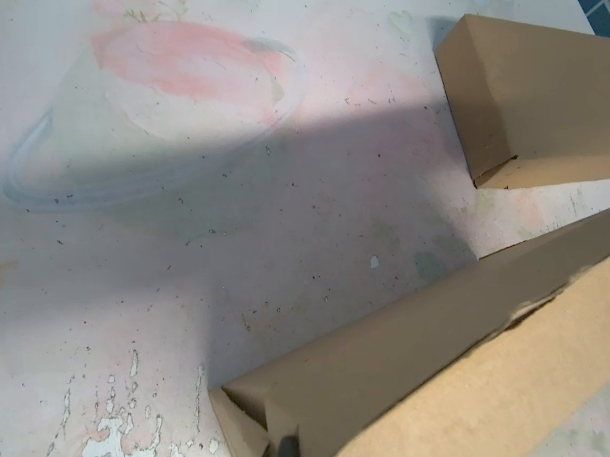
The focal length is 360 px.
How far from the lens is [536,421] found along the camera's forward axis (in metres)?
0.138

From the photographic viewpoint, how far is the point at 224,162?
1.024 ft

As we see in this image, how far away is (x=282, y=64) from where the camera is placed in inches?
14.42

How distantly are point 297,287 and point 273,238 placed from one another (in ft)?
0.143

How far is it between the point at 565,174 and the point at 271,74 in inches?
14.40

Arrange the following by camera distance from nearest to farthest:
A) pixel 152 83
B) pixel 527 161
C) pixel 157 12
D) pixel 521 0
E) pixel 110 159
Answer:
pixel 110 159, pixel 152 83, pixel 157 12, pixel 527 161, pixel 521 0

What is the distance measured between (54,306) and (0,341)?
0.113 feet

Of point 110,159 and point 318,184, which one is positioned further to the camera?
point 318,184

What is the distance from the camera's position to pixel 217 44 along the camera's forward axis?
346mm

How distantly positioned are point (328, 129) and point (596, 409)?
0.395m

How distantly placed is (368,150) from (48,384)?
321 millimetres

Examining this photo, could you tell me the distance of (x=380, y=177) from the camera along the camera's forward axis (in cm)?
36.6

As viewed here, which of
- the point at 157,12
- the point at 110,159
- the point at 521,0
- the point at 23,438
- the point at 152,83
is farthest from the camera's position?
the point at 521,0

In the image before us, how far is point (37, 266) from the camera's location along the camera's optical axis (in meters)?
0.242

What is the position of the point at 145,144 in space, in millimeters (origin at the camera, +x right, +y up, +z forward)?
(-131, 63, 293)

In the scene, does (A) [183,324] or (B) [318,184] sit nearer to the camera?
(A) [183,324]

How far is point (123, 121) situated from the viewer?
293mm

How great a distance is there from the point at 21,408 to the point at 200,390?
10.9 centimetres

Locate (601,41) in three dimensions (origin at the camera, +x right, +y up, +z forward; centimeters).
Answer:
(39.1, 22.9, 49.2)

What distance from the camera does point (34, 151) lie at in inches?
10.37

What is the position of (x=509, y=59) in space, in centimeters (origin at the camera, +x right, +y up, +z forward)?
(22.5, 17.2, 40.7)

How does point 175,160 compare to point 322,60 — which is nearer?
point 175,160

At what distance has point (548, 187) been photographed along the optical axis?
0.454 meters
